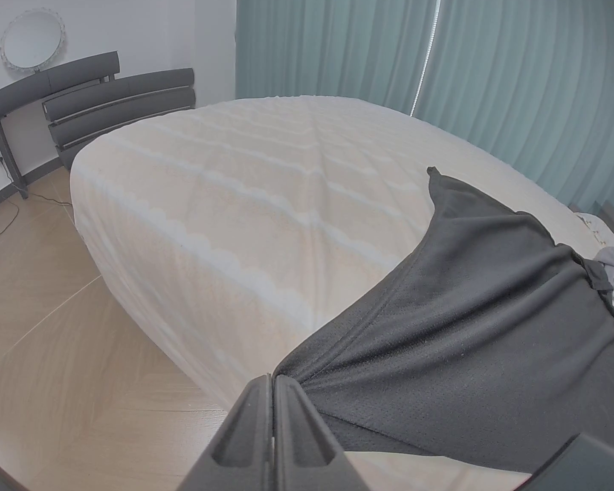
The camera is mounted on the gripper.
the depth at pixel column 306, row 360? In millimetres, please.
approximately 102 mm
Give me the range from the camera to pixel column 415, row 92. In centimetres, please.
approximately 130.1 cm
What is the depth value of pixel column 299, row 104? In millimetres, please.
approximately 623 mm
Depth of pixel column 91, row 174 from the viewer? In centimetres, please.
approximately 21.0 cm
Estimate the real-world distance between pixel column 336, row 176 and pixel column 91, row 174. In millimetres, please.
approximately 328 mm
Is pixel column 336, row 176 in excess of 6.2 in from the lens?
yep
